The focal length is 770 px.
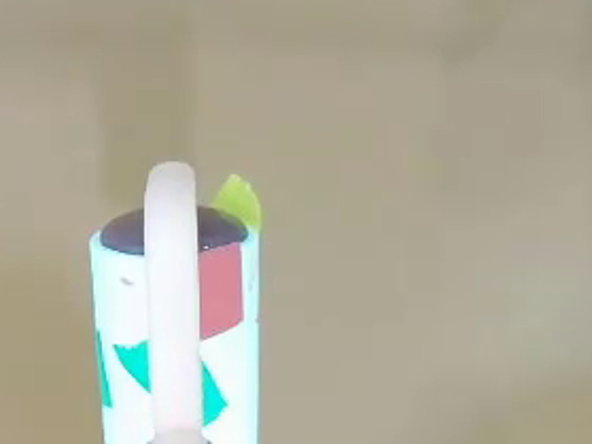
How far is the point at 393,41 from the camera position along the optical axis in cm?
42.3

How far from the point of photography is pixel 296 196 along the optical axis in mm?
423

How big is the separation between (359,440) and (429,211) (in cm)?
14.6

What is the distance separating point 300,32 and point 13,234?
0.186 meters

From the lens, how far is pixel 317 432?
17.80 inches

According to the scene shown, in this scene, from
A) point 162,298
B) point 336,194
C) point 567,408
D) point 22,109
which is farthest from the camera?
point 567,408

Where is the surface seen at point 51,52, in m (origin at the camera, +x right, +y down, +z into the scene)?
(-0.121, -0.089, 0.374)

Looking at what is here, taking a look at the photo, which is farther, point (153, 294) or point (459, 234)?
point (459, 234)

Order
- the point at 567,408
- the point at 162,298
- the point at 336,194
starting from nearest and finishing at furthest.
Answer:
the point at 162,298, the point at 336,194, the point at 567,408

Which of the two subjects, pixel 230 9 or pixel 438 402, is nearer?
pixel 230 9

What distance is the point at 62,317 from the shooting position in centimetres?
39.8

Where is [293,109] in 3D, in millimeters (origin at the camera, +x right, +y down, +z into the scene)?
(0, -61, 414)

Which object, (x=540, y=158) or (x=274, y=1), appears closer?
(x=274, y=1)

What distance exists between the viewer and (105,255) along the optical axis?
16.6cm

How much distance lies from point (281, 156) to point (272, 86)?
3.8cm

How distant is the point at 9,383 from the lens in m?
0.395

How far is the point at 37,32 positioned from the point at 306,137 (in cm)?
15.2

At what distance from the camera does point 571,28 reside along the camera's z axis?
17.71 inches

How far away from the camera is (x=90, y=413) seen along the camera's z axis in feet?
1.349

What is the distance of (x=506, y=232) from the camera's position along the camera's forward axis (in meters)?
0.463

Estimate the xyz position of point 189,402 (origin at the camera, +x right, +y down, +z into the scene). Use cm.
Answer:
(-2.1, 3.6, 14.8)

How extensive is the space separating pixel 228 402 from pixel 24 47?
267 millimetres

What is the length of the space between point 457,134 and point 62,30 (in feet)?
0.741
